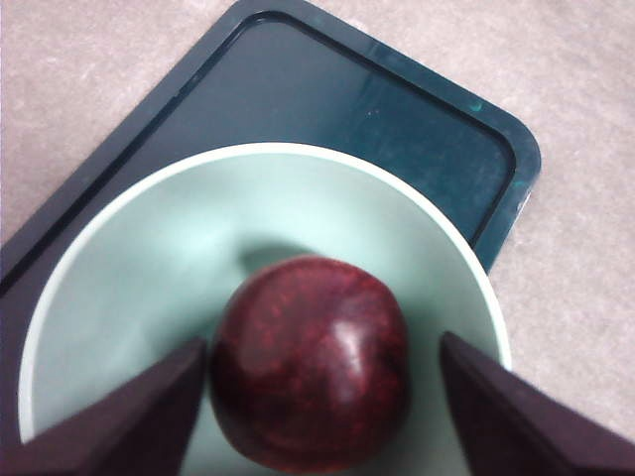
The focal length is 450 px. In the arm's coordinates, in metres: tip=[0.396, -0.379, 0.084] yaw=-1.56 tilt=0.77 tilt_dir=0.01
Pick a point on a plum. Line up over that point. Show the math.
Plum: at (309, 371)
Where the gripper would land: (328, 346)
Offset right in the picture ≈ -0.005 m
Offset up in the picture ≈ -0.008 m
Picture right, in the arm's axes = (cos(yaw), sin(yaw)) = (cos(-1.56), sin(-1.56)) = (0.011, -1.000)
Picture up, in the arm's axes = (-sin(yaw), cos(yaw)) = (1.000, 0.011)
Move = offset right × picture right + offset up × picture up = -0.005 × (0.011, -1.000) + (-0.008) × (1.000, 0.011) = (-0.008, 0.005) m
New position = tip + move = (0.396, -0.379) + (-0.008, 0.005) = (0.388, -0.374) m
Length of the move = √((-0.008)² + 0.005²) = 0.009 m
Lined up already (within 0.02 m)? 0.009 < 0.02, so yes
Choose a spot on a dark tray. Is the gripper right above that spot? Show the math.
Dark tray: at (297, 90)
Where the gripper would land: (328, 346)
Offset right in the picture ≈ -0.014 m
Offset up in the picture ≈ 0.126 m
Picture right, in the arm's axes = (cos(yaw), sin(yaw)) = (cos(-1.56), sin(-1.56)) = (0.011, -1.000)
Picture up, in the arm's axes = (-sin(yaw), cos(yaw)) = (1.000, 0.011)
Move = offset right × picture right + offset up × picture up = -0.014 × (0.011, -1.000) + 0.126 × (1.000, 0.011) = (0.126, 0.015) m
New position = tip + move = (0.396, -0.379) + (0.126, 0.015) = (0.522, -0.364) m
Length of the move = √(0.126² + 0.015²) = 0.127 m
Lined up (within 0.02 m)? 0.127 ≥ 0.02, so no
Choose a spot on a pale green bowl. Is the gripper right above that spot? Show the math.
Pale green bowl: at (130, 258)
Where the gripper would land: (328, 346)
Offset right in the picture ≈ -0.062 m
Offset up in the picture ≈ 0.029 m
Picture right, in the arm's axes = (cos(yaw), sin(yaw)) = (cos(-1.56), sin(-1.56)) = (0.011, -1.000)
Picture up, in the arm's axes = (-sin(yaw), cos(yaw)) = (1.000, 0.011)
Move = offset right × picture right + offset up × picture up = -0.062 × (0.011, -1.000) + 0.029 × (1.000, 0.011) = (0.028, 0.062) m
New position = tip + move = (0.396, -0.379) + (0.028, 0.062) = (0.424, -0.317) m
Length of the move = √(0.028² + 0.062²) = 0.068 m
Lined up (within 0.02 m)? 0.068 ≥ 0.02, so no
